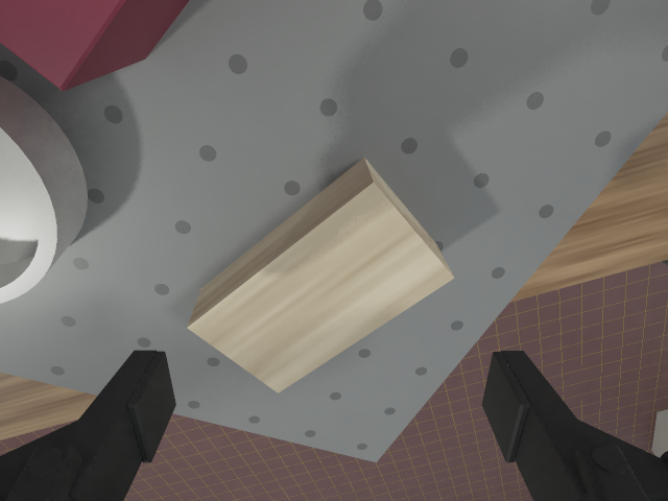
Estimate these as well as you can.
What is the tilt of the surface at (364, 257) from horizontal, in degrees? Approximately 0°
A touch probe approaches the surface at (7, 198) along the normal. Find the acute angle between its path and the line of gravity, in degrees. Approximately 0°
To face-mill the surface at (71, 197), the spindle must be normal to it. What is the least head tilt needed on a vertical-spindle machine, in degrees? Approximately 87°
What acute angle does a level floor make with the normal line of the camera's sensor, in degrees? Approximately 59°
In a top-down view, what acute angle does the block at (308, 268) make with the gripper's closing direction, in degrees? Approximately 40°
